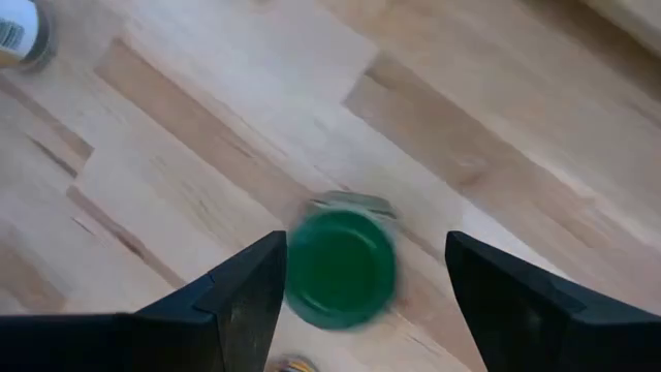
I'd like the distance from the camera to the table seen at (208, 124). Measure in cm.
23.2
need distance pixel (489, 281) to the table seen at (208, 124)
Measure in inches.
8.2
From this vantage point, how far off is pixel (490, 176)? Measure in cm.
21.5
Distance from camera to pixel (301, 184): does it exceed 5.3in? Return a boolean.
true
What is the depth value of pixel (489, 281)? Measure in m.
0.080
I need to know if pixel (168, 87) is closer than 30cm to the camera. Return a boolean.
true
